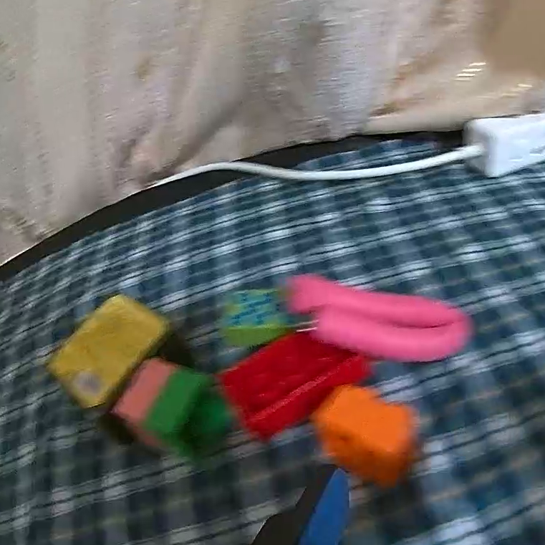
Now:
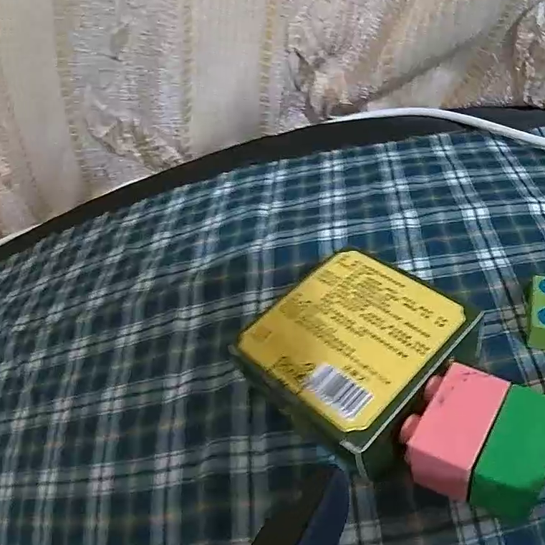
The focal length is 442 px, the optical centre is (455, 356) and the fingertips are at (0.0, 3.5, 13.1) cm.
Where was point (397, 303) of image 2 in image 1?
[131, 326]
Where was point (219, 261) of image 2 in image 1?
[63, 312]
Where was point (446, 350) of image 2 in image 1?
[147, 352]
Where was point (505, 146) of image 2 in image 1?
[275, 184]
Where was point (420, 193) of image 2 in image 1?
[197, 238]
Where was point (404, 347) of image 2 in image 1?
[125, 354]
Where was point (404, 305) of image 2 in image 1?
[135, 326]
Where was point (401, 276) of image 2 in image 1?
[141, 307]
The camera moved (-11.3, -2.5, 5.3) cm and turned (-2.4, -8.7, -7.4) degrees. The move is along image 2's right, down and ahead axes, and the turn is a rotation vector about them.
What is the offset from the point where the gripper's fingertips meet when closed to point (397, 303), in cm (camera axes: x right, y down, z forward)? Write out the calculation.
Same point in image 1: (131, 326)
Lens distortion: too large to triangulate
Estimated depth ≈ 14.8 cm
Right of the camera = (x - centre x) × depth / focal length = (397 - 455) × 14.8 / 442 = -1.9 cm
Down from the camera = (y - centre y) × depth / focal length = (303 - 356) × 14.8 / 442 = -1.8 cm
From the fingertips = (right, down, depth) - fingertips = (-1.9, -1.8, 14.8) - (0.0, 3.5, 13.1) = (-1.9, -5.3, 1.7) cm
Would the fingertips close on that exact spot? no
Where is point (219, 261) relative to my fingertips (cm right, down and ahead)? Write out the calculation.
Same point in image 1: (63, 312)
Lens distortion: too large to triangulate
Estimated depth ≈ 20.5 cm
Right of the camera ≈ -12.5 cm
Down from the camera ≈ -5.0 cm
From the fingertips = (right, down, depth) - fingertips = (-12.5, -5.0, 20.5) - (0.0, 3.5, 13.1) = (-12.5, -8.5, 7.4) cm
Would the fingertips close on that exact spot? no
